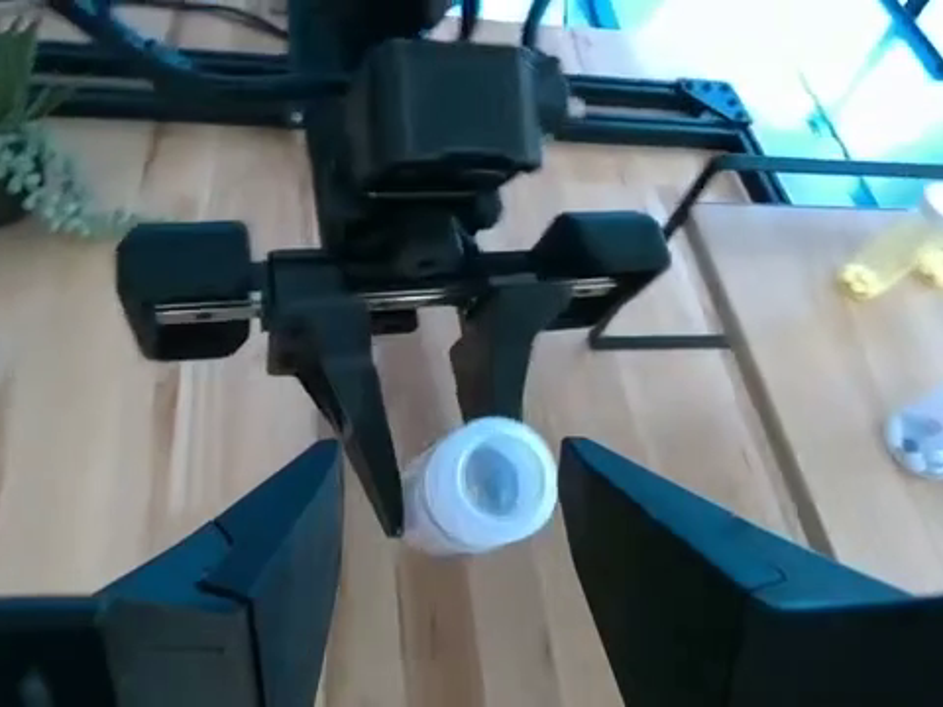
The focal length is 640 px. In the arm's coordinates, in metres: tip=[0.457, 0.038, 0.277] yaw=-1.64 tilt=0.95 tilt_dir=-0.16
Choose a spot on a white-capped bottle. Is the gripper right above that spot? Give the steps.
White-capped bottle: pixel (482, 480)
Where the gripper would land: (355, 673)
Error right in the image ≈ 0.017 m
Error up in the image ≈ 0.019 m
Image right, in the arm's axes = (cos(yaw), sin(yaw)) = (cos(-1.64), sin(-1.64)) = (-0.069, -0.998)
Image up, in the arm's axes = (-sin(yaw), cos(yaw)) = (0.998, -0.069)
Move = error right × image right + error up × image up = 0.017 × (-0.069, -0.998) + 0.019 × (0.998, -0.069) = (0.018, -0.018) m
Target = tip + move = (0.457, 0.038) + (0.018, -0.018) = (0.475, 0.020) m
Distance to move = √(0.018² + (-0.018)²) = 0.025 m
Lined up (within 0.02 m)? 0.025 ≥ 0.02, so no
